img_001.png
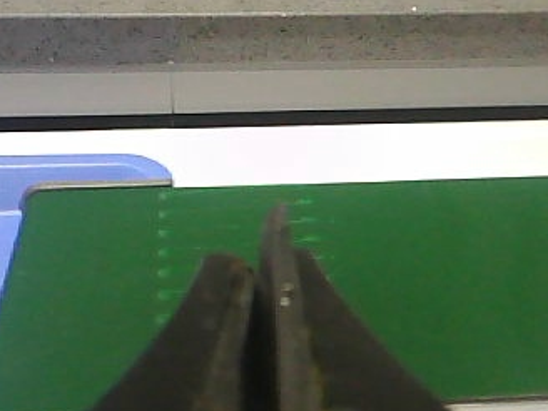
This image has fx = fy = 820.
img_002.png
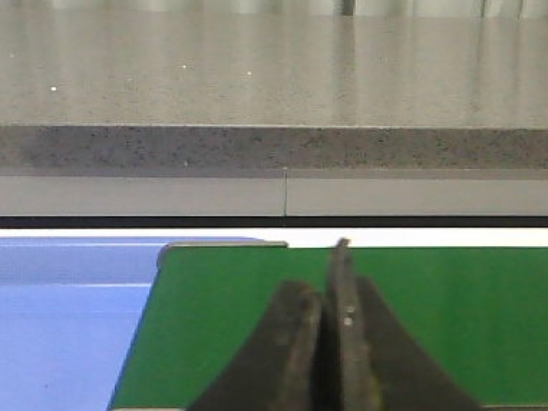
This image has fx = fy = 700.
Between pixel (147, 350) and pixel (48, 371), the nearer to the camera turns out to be pixel (147, 350).
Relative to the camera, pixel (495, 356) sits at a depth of 338 mm.
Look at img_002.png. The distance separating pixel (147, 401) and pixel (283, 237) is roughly 307 mm.
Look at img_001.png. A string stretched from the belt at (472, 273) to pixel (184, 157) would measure 257 mm.
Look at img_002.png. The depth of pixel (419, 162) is 596 mm.
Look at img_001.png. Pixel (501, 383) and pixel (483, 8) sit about 326 mm from each other.
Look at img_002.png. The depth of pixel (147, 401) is 315 mm.
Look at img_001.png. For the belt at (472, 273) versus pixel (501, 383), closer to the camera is pixel (501, 383).
